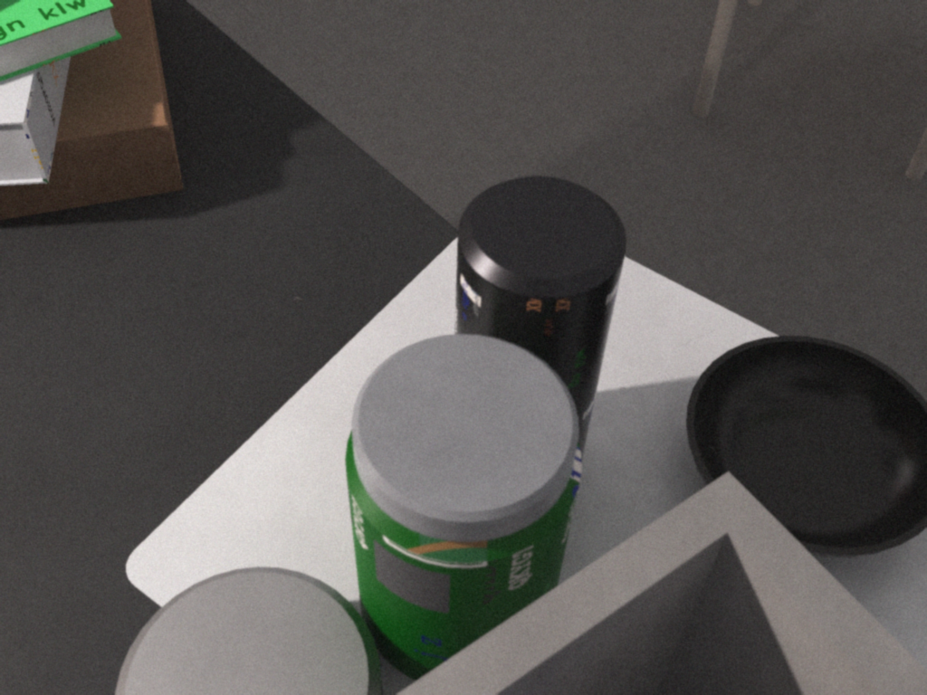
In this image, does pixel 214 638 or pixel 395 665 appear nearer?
pixel 214 638

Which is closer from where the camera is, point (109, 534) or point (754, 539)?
point (754, 539)

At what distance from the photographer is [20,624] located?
39.2 centimetres

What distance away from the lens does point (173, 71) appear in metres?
0.592

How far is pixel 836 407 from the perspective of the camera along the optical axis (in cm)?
45.3

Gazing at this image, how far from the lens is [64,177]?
0.509 metres

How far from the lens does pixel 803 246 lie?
68.51 inches

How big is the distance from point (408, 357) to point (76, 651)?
0.574ft

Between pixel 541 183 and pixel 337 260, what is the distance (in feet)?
0.595

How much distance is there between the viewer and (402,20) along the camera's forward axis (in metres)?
2.090

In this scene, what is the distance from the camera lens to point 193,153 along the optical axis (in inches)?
21.71

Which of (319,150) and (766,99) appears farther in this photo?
(766,99)

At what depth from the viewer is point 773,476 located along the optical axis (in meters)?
0.435

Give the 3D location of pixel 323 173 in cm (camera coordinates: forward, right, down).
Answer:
(54.5, -7.1, -8.8)

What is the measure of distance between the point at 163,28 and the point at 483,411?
40.7 cm

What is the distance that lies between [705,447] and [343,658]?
6.66 inches

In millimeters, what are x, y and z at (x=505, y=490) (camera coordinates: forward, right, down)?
(293, 11, 39)

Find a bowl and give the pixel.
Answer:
[816,441]
